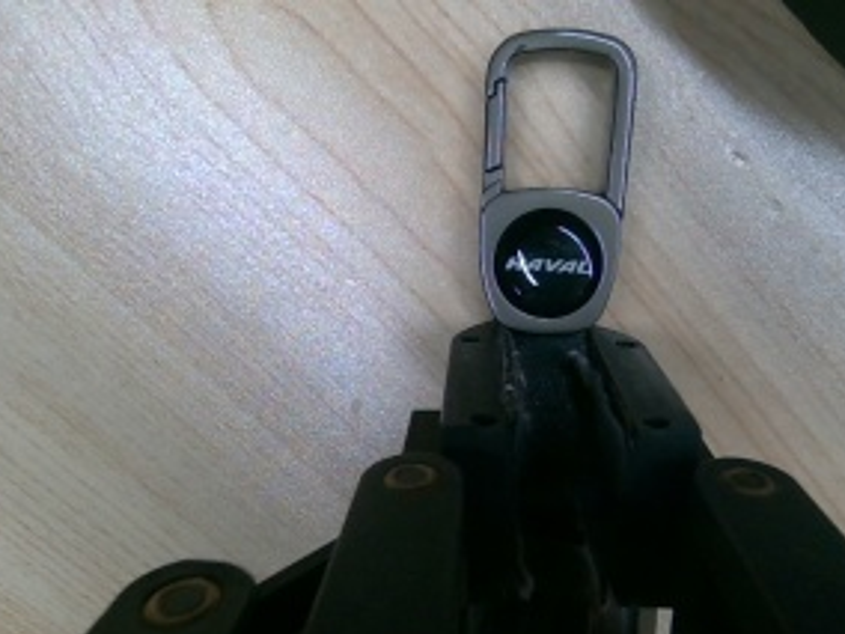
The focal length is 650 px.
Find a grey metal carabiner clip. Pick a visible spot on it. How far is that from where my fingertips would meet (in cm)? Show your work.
Where the fingertips would meet: at (541, 394), depth ~ 11.2 cm
Grey metal carabiner clip: at (548, 239), depth ~ 8.2 cm
Forward = object depth - fingertip depth = 8.2 - 11.2 = -3.0 cm
Right of the fingertips ~ -0.1 cm
Down from the fingertips ~ -2.1 cm
Total distance = sqrt(forward**2 + right**2 + down**2) = sqrt((-3.0)**2 + (-0.1)**2 + (-2.1)**2) = 3.7 cm
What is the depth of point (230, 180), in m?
0.101
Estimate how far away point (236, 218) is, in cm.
10.2
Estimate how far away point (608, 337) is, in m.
0.090
